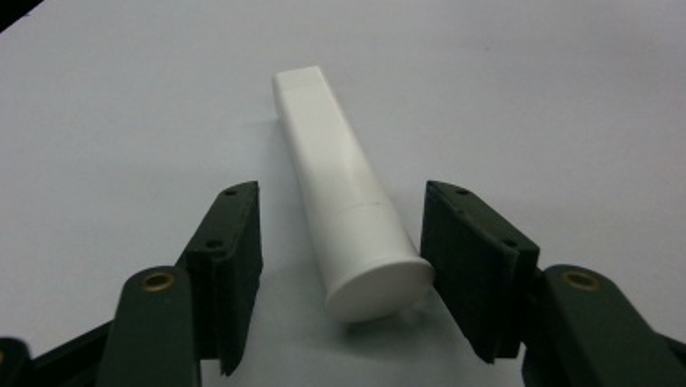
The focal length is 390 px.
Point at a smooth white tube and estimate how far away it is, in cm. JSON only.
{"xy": [378, 277], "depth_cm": 9.0}
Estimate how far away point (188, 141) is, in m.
0.153
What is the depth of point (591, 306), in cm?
5.7
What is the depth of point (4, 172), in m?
0.146
